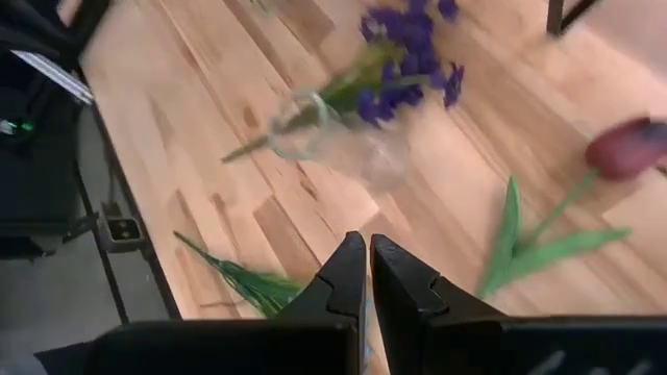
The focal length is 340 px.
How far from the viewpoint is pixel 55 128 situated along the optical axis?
72.3 centimetres

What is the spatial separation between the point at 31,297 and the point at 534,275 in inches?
140.85

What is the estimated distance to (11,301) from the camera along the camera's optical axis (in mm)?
2769

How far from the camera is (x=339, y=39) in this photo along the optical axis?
1.229 feet

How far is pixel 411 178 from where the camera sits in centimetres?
32.0

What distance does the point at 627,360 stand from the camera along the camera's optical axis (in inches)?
1.45

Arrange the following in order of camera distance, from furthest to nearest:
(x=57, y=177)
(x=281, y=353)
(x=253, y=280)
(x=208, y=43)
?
(x=57, y=177)
(x=208, y=43)
(x=253, y=280)
(x=281, y=353)

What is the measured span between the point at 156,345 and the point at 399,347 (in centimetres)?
5.4

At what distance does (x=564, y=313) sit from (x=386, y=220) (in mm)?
159

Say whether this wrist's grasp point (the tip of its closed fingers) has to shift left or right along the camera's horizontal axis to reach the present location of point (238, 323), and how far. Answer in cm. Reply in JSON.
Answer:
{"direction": "left", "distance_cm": 2.1}

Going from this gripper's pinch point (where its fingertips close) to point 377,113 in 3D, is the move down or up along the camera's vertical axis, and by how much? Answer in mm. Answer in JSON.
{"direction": "up", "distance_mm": 87}

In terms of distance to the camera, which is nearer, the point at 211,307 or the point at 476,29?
the point at 476,29

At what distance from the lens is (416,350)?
64mm

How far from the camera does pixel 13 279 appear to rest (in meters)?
2.796

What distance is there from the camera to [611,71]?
0.827 feet

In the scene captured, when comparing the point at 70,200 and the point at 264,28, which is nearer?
the point at 264,28

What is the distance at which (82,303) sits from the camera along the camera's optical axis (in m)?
2.262

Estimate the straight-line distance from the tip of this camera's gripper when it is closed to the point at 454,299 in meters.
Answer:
0.047

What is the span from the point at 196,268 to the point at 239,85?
25.0cm

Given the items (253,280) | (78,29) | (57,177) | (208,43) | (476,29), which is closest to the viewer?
(476,29)

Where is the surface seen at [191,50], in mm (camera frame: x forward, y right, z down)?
(502, -224, -207)

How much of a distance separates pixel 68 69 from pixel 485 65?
0.772m

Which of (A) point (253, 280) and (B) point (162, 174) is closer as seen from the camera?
(A) point (253, 280)

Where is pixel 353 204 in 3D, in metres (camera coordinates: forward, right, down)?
(0.347, 0.013, 0.016)

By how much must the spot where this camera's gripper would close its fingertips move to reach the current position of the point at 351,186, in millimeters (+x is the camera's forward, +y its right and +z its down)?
(241, 0, -20)

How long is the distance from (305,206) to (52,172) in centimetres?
270.1

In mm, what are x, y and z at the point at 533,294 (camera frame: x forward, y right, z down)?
(264, 151, 83)
